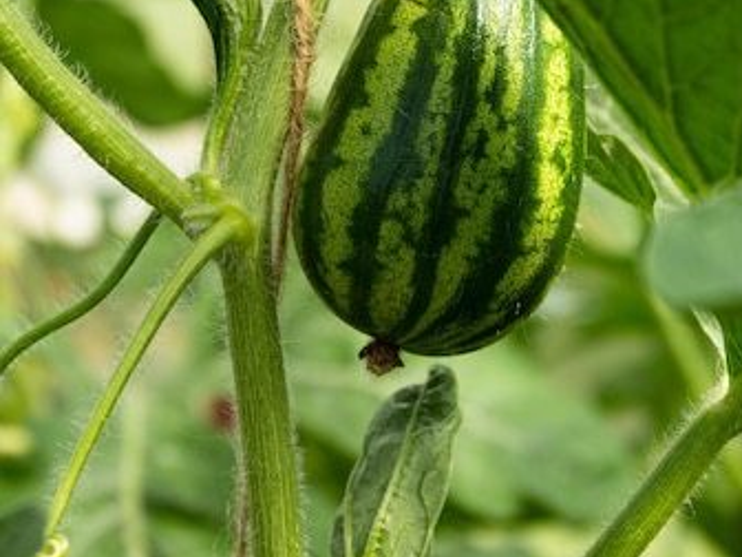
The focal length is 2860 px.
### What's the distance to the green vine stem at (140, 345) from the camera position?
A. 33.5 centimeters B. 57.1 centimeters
B. 57.1 centimeters

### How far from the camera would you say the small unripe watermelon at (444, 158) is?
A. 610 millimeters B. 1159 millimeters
A. 610 millimeters

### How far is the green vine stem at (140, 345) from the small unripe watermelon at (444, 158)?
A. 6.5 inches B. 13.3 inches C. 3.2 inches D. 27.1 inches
C. 3.2 inches

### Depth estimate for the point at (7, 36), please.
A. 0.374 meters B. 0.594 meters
B. 0.594 meters

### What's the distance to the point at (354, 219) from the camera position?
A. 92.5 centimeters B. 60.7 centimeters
B. 60.7 centimeters

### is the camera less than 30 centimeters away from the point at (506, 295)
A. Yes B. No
B. No

